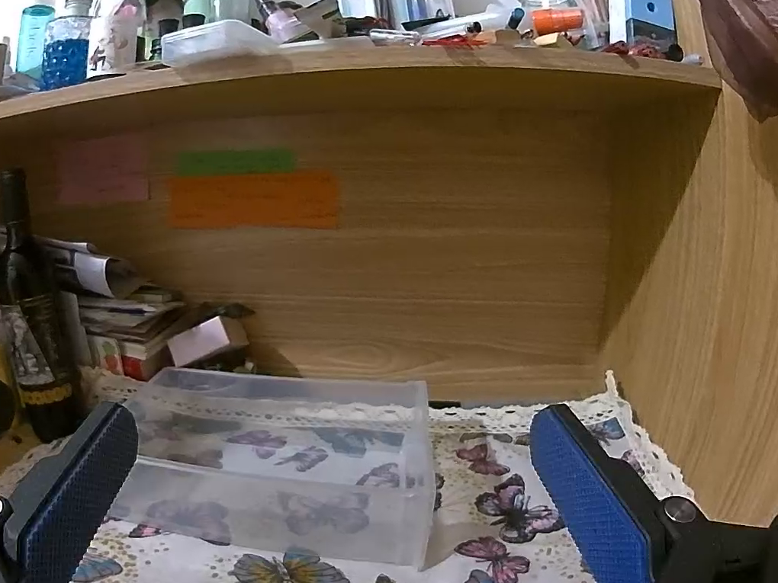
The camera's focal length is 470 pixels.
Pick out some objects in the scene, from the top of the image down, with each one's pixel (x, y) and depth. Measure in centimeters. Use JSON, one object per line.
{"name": "clear plastic bin", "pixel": [227, 38], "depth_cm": 27.0}
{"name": "orange sticky note", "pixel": [305, 199], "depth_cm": 52.5}
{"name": "small white box", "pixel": [218, 334], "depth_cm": 49.9}
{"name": "clear plastic bin", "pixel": [327, 469], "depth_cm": 40.7}

